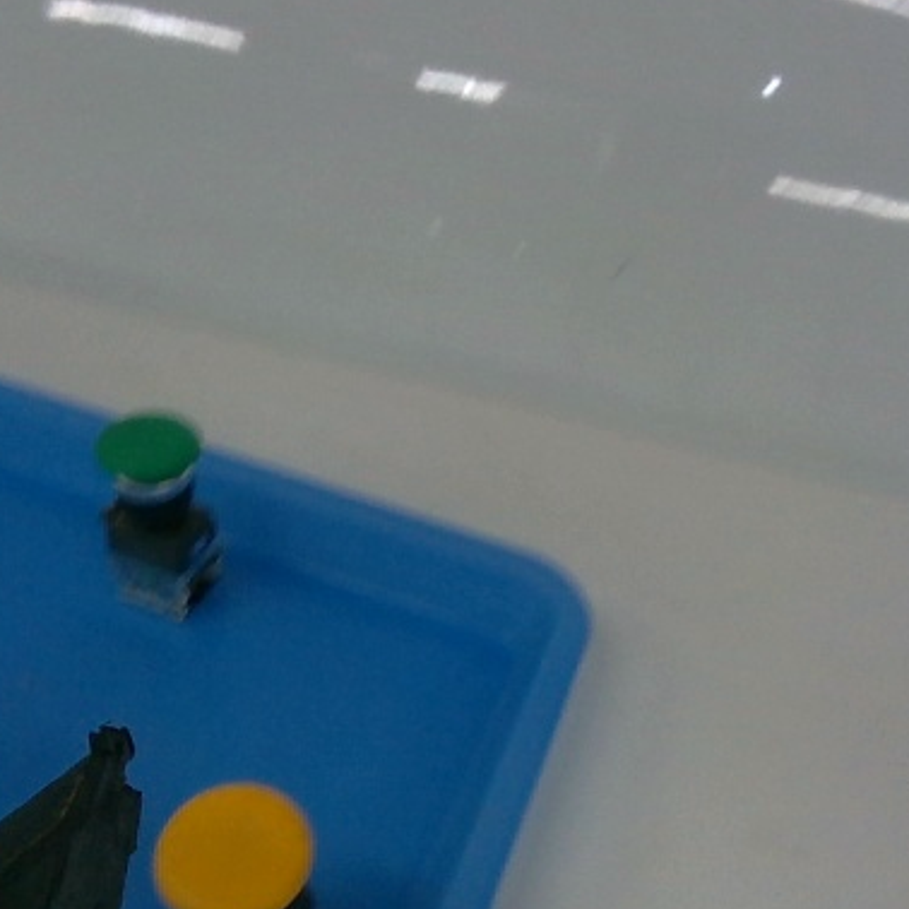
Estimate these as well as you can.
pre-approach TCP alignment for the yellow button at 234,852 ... Left by 62 mm and down by 110 mm
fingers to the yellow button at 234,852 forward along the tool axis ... 94 mm
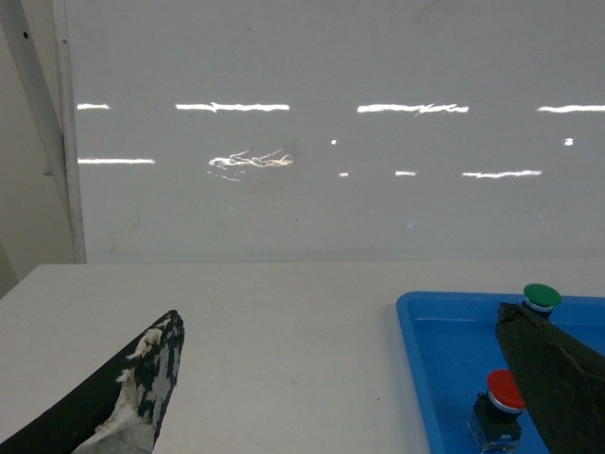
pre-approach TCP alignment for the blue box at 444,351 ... Right by 150 mm and down by 274 mm
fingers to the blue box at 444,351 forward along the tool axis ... 240 mm
